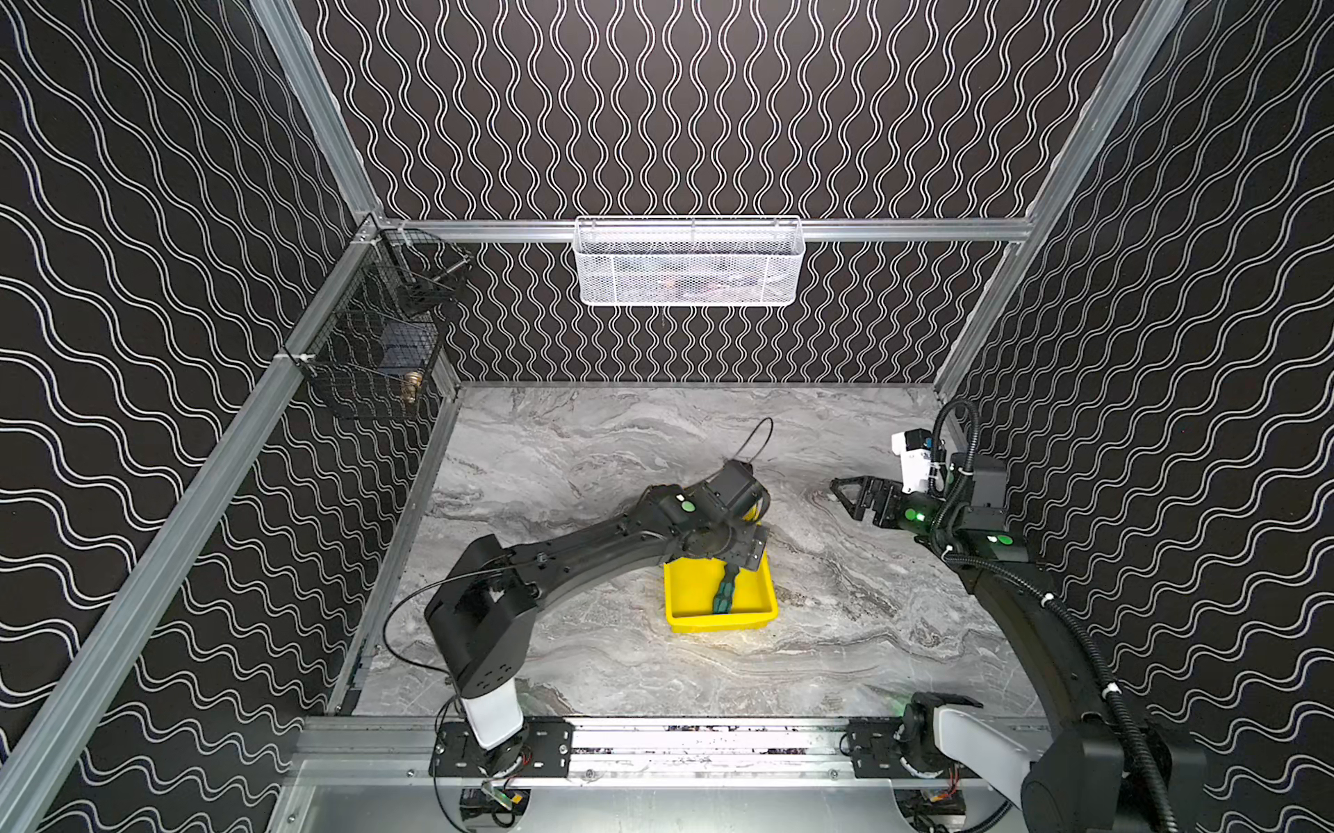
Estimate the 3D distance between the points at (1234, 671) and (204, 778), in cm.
119.9
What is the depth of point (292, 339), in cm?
73.5
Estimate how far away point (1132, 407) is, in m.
0.740
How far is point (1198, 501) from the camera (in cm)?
64.4
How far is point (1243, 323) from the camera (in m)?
0.597
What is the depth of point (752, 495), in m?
0.655
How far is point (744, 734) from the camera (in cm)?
78.4
